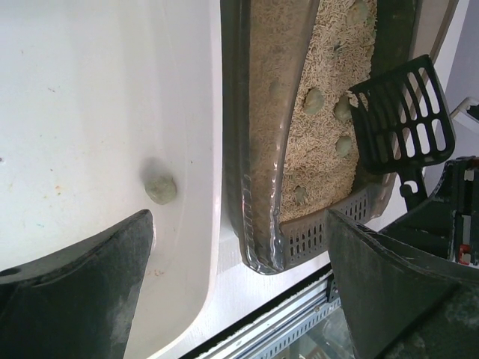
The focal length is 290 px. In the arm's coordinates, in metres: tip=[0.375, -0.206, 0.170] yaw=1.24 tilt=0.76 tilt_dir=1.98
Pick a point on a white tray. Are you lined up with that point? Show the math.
White tray: pixel (75, 112)
Going straight down, the gripper lands at: (142, 148)
Offset right in the image ≈ -0.048 m
Offset up in the image ≈ 0.038 m
Image right, in the arm's axes = (cos(yaw), sin(yaw)) = (cos(1.24), sin(1.24)) = (0.325, 0.946)
Image up, in the arm's axes = (-sin(yaw), cos(yaw)) = (-0.946, 0.325)
Move = offset right * image right + offset up * image up = -0.048 * (0.325, 0.946) + 0.038 * (-0.946, 0.325) = (-0.052, -0.033) m
New position = tip + move = (0.375, -0.206) + (-0.052, -0.033) = (0.323, -0.239) m
Distance to move = sqrt((-0.052)^2 + (-0.033)^2) = 0.062 m
Lined up (within 0.02 m)? 0.062 >= 0.02, so no
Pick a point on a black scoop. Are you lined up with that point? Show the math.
Black scoop: pixel (404, 112)
Going straight down, the gripper lands at: (142, 148)
Offset right in the image ≈ 0.264 m
Offset up in the image ≈ 0.019 m
Image right, in the arm's axes = (cos(yaw), sin(yaw)) = (cos(1.24), sin(1.24)) = (0.325, 0.946)
Image up, in the arm's axes = (-sin(yaw), cos(yaw)) = (-0.946, 0.325)
Move = offset right * image right + offset up * image up = 0.264 * (0.325, 0.946) + 0.019 * (-0.946, 0.325) = (0.068, 0.256) m
New position = tip + move = (0.375, -0.206) + (0.068, 0.256) = (0.443, 0.050) m
Distance to move = sqrt(0.068^2 + 0.256^2) = 0.265 m
Lined up (within 0.02 m)? 0.265 >= 0.02, so no
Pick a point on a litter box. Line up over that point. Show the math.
Litter box: pixel (251, 112)
Going straight down, the gripper lands at: (142, 148)
Offset right in the image ≈ 0.073 m
Offset up in the image ≈ 0.034 m
Image right, in the arm's axes = (cos(yaw), sin(yaw)) = (cos(1.24), sin(1.24)) = (0.325, 0.946)
Image up, in the arm's axes = (-sin(yaw), cos(yaw)) = (-0.946, 0.325)
Move = offset right * image right + offset up * image up = 0.073 * (0.325, 0.946) + 0.034 * (-0.946, 0.325) = (-0.008, 0.080) m
New position = tip + move = (0.375, -0.206) + (-0.008, 0.080) = (0.367, -0.126) m
Distance to move = sqrt((-0.008)^2 + 0.080^2) = 0.080 m
Lined up before moving (within 0.02 m)? 0.080 >= 0.02, so no
